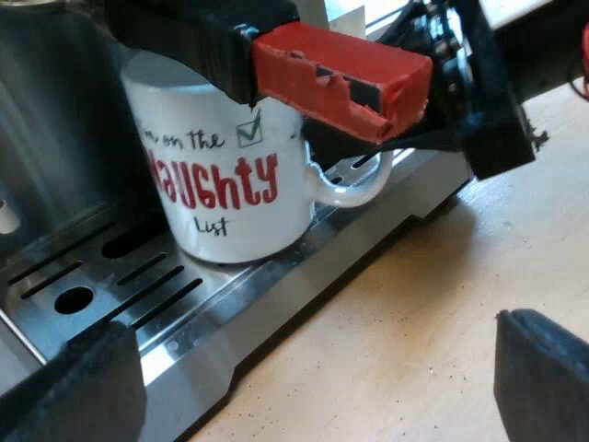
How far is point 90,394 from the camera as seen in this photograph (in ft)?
0.321

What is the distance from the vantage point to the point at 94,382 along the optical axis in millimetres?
99

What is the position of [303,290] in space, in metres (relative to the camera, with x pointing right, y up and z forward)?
(0.001, -0.031, 0.305)

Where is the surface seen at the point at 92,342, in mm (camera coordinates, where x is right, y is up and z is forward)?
(-39, -20, 105)

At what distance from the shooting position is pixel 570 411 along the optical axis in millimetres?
88

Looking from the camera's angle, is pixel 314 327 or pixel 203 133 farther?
pixel 314 327

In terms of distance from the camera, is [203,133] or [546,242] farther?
[546,242]

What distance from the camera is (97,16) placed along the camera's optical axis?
202 millimetres

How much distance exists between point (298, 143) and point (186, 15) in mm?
106

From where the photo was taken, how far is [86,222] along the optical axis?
1.079 ft

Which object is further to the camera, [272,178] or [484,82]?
[272,178]

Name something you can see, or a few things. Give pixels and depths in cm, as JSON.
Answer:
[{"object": "white mug", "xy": [230, 184], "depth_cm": 25.6}, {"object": "wooden table", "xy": [415, 295], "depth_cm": 33.6}]

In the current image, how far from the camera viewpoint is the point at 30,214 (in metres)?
0.309

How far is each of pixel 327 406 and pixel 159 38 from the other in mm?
192

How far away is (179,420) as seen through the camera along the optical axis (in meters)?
0.269

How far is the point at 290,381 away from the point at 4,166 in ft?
0.609

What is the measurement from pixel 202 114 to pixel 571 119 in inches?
14.21

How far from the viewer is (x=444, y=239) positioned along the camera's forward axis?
37.2cm
